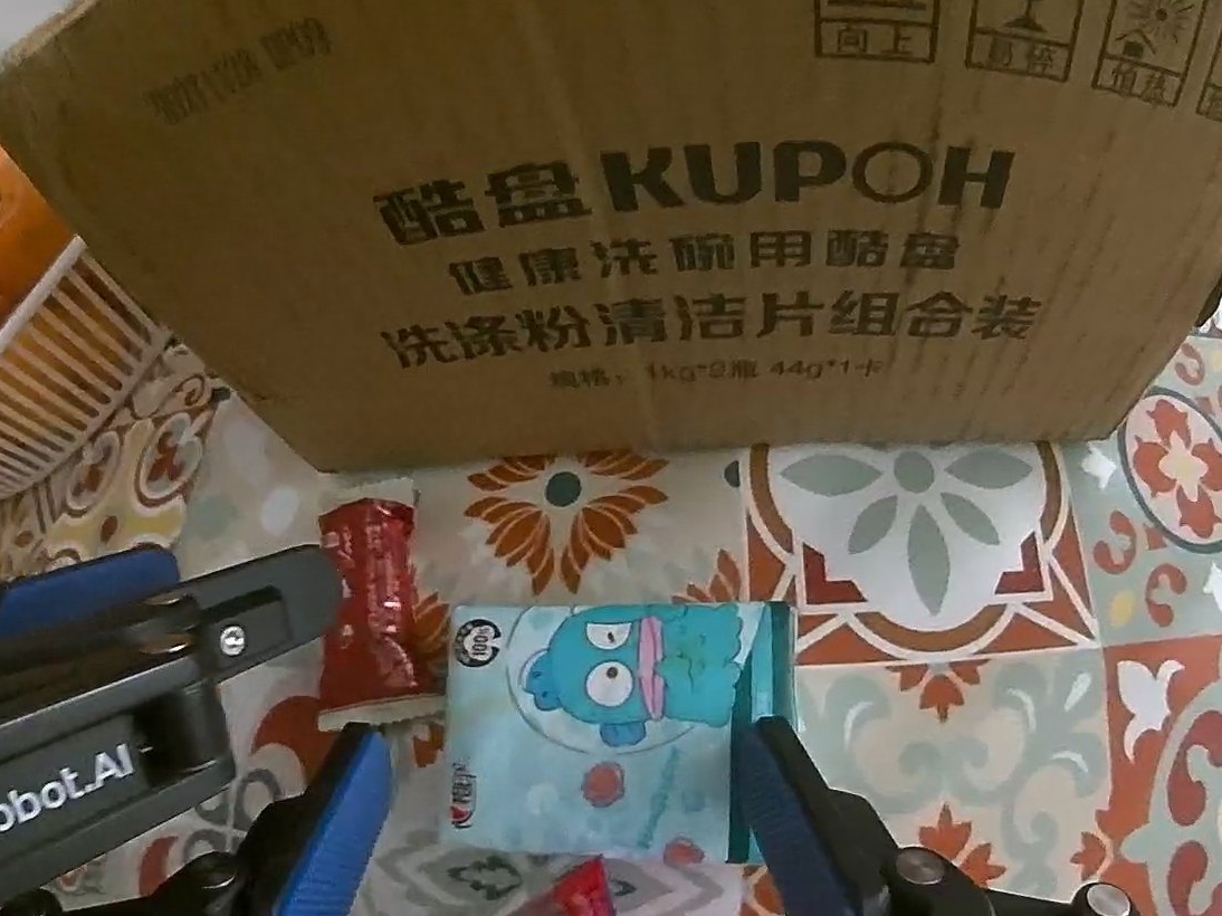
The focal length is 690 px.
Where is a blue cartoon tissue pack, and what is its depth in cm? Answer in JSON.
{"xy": [585, 719], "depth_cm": 12.9}
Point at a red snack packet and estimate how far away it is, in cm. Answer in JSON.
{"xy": [374, 679], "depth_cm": 16.0}
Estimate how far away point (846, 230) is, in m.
0.10
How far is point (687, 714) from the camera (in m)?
0.12
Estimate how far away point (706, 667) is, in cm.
12.7
